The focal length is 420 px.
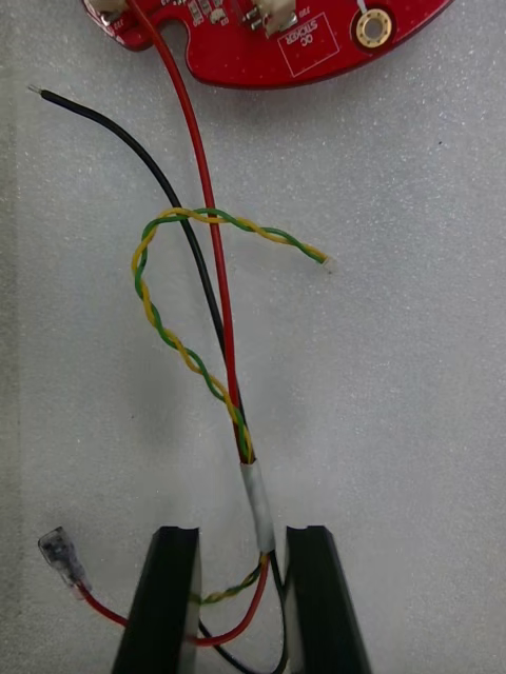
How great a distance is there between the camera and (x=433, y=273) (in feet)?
0.34

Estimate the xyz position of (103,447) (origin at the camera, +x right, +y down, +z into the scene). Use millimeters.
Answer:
(-40, 31, 117)

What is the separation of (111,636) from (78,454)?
0.07 metres

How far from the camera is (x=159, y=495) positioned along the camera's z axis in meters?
0.12

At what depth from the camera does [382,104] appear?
0.301 feet

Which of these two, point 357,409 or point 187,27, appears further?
point 357,409

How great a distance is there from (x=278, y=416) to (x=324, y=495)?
0.03 m

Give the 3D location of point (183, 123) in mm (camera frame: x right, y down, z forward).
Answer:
(-13, -47, 91)

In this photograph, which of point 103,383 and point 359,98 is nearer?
point 359,98

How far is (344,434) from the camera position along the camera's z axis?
0.390 ft

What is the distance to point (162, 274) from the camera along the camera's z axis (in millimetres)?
102

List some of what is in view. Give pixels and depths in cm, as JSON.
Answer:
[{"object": "round red circuit board", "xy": [264, 47], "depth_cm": 7.6}]

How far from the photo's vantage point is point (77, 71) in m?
0.09

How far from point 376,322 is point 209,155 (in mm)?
58

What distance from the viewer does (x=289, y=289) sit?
10.5 cm

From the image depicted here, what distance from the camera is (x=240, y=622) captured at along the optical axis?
138 millimetres

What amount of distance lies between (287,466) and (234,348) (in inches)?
1.57

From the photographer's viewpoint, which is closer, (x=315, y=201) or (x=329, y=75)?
(x=329, y=75)
